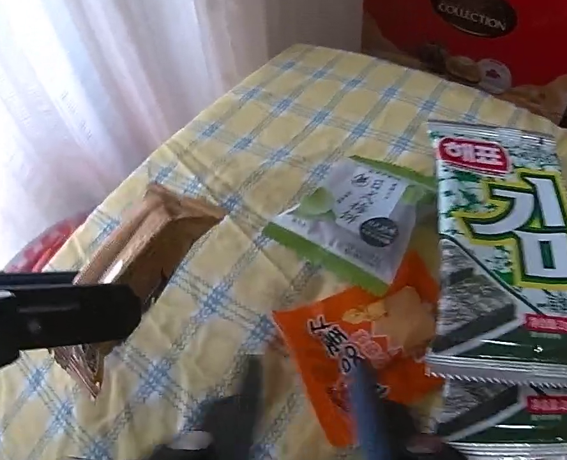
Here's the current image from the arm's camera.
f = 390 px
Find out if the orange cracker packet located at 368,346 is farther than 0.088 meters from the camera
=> Yep.
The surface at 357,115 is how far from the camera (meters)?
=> The surface at 357,115 sits about 0.251 meters away.
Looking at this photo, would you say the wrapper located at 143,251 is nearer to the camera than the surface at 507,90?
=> Yep.
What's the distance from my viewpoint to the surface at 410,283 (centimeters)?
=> 16.1 centimeters.
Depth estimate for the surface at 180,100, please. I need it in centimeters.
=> I'd say 36.6 centimeters.
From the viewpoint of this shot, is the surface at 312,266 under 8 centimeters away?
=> Nope.
